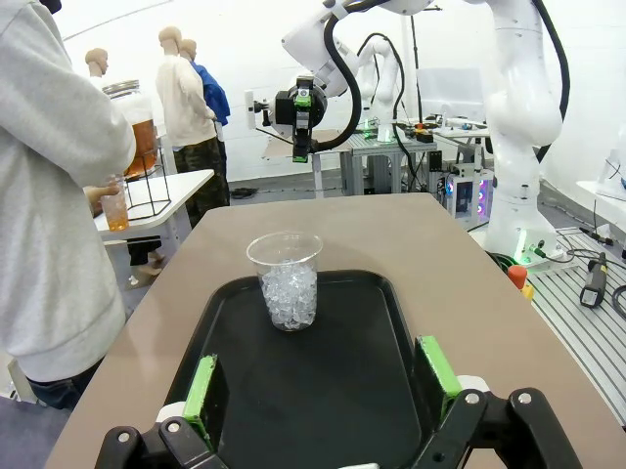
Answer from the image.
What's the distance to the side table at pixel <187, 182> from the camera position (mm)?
The camera is 1173 millimetres from the side table at pixel <187, 182>.
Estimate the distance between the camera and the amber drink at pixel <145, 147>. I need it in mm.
859 millimetres from the camera.
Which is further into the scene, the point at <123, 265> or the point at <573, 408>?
I think the point at <123, 265>.
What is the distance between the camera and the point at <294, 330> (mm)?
Depth: 441 millimetres.
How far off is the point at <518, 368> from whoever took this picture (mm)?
Around 332 millimetres.
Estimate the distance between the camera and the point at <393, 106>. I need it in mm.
Looks like 2203 millimetres.
